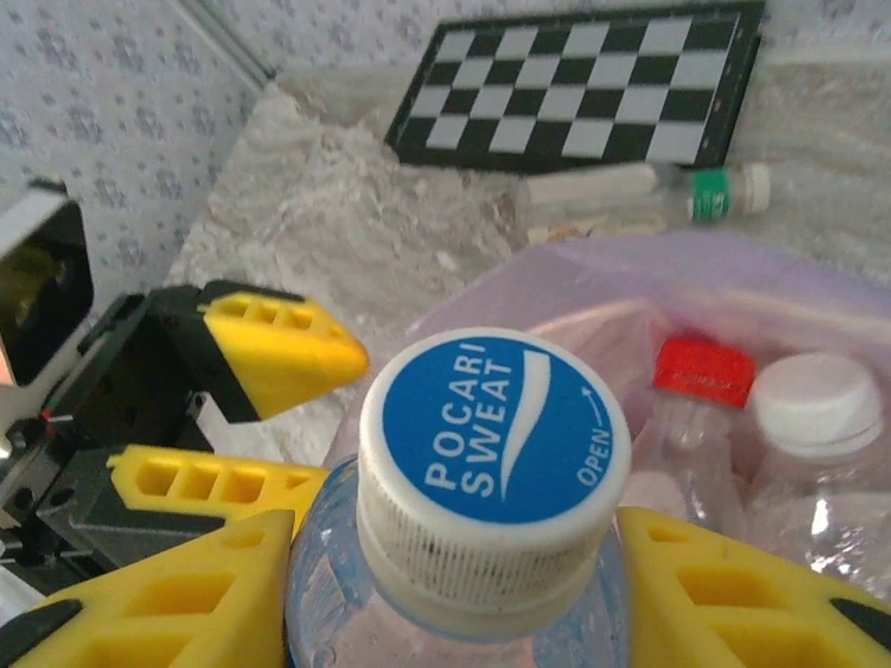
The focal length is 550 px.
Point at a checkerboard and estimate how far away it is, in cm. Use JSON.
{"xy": [558, 91], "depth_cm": 54.9}
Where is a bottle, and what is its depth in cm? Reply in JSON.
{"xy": [460, 546], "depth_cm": 5.6}
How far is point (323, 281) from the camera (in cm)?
64.4
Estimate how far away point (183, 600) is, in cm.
6.9
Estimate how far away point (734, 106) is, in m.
0.472
